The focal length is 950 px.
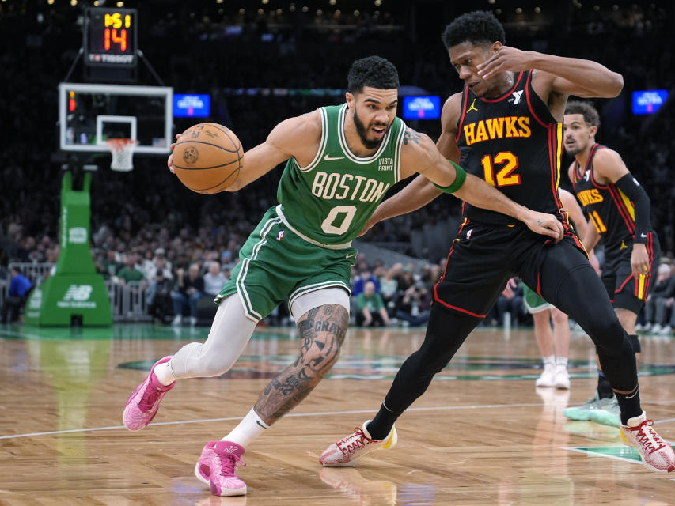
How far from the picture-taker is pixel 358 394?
856cm

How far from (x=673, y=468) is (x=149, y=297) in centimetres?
1779

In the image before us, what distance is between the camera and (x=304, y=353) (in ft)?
15.0

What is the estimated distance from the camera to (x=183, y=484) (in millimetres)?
4483

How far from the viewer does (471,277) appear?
5.03 m

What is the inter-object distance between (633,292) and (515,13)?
108 feet

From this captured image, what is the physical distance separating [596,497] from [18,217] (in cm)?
2510

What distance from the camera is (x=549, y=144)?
16.6 ft

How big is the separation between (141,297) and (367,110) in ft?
57.7

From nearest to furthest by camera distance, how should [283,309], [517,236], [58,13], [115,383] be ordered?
[517,236] → [115,383] → [283,309] → [58,13]

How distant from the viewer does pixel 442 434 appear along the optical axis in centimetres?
618

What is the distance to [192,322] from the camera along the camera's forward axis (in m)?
20.3

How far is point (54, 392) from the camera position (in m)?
8.35

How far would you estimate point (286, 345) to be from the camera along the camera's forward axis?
14.8m

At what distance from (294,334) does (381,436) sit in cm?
1273

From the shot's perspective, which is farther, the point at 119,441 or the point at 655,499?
the point at 119,441

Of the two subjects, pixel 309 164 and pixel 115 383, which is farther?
pixel 115 383

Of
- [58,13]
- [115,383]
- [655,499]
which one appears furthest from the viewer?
[58,13]

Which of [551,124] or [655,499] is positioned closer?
[655,499]

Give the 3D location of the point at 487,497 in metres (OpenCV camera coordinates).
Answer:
(0.67, 1.09, 4.23)

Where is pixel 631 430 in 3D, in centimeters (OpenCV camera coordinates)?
(146, 88, 473)

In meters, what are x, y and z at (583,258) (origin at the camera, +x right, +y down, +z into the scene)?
(1.25, 0.03, 4.84)

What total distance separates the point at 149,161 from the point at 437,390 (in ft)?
79.0
